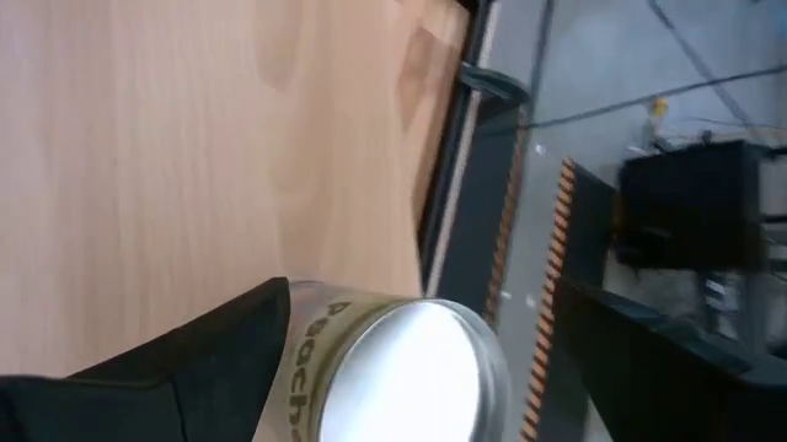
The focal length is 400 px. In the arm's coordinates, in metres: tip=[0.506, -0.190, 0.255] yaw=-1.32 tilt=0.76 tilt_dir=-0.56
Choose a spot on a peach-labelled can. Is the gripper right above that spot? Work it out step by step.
Peach-labelled can: pixel (394, 376)
Spot straight below the gripper: (390, 290)
Error right in the picture ≈ -0.001 m
Error up in the picture ≈ -0.025 m
Picture right, in the arm's axes = (cos(yaw), sin(yaw)) = (cos(-1.32), sin(-1.32)) = (0.248, -0.969)
Picture up, in the arm's axes = (-sin(yaw), cos(yaw)) = (0.969, 0.248)
Move = error right * picture right + error up * picture up = -0.001 * (0.248, -0.969) + (-0.025) * (0.969, 0.248) = (-0.024, -0.005) m
Target = tip + move = (0.506, -0.190) + (-0.024, -0.005) = (0.482, -0.195) m
Distance to move = sqrt((-0.024)^2 + (-0.005)^2) = 0.025 m
Lined up (within 0.02 m)? 0.025 >= 0.02, so no
